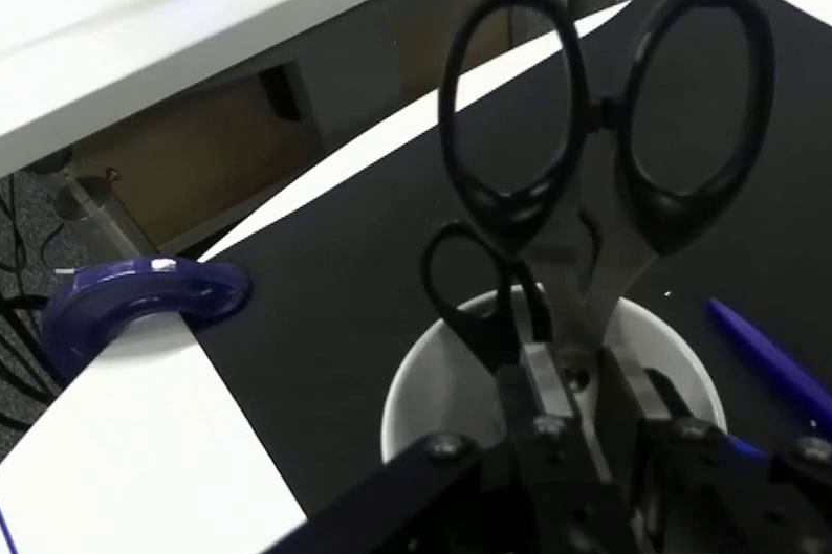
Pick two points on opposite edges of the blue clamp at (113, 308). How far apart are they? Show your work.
Actual span ~ 8.9 cm
Opposite edges: (42, 337), (225, 263)
Apparent span = sqrt((225 - 42)**2 + (337 - 263)**2) = 197 px
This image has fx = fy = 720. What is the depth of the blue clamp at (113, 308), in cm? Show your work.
Depth = focal length * actual span / apparent span = 720 * 8.9 / 197 = 32.5 cm
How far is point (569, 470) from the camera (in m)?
0.109
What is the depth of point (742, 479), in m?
0.108
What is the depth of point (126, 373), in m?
0.332
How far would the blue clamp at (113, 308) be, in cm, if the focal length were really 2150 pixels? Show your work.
Depth = focal length * actual span / apparent span = 2150 * 8.9 / 197 = 97.1 cm
